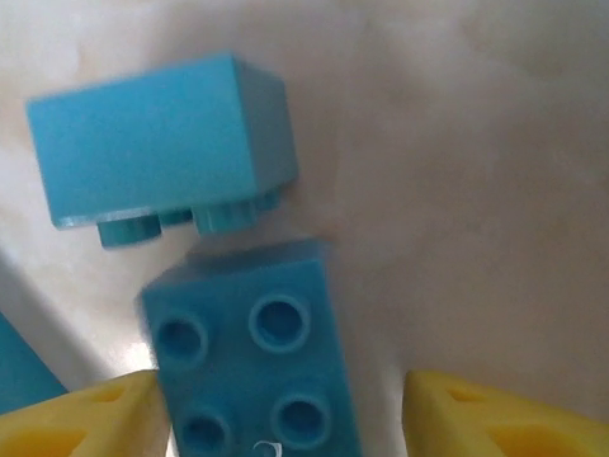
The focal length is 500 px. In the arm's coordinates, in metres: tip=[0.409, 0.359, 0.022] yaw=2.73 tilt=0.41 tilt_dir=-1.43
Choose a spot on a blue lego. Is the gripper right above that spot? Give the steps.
Blue lego: at (251, 372)
Going straight down, the gripper lands at: (287, 394)
Gap right in the image: about -0.004 m
Gap up in the image: about 0.009 m
Image right, in the arm's axes = (cos(yaw), sin(yaw)) = (cos(2.73), sin(2.73)) = (-0.916, 0.400)
Image up, in the arm's axes = (-sin(yaw), cos(yaw)) = (-0.400, -0.916)
Move = gap right * image right + gap up * image up = -0.004 * (-0.916, 0.400) + 0.009 * (-0.400, -0.916) = (0.000, -0.010) m
Target = tip + move = (0.409, 0.359) + (0.000, -0.010) = (0.409, 0.349) m
Distance to move = sqrt(0.000^2 + (-0.010)^2) = 0.010 m
Lined up (within 0.02 m)? 0.010 < 0.02, so yes
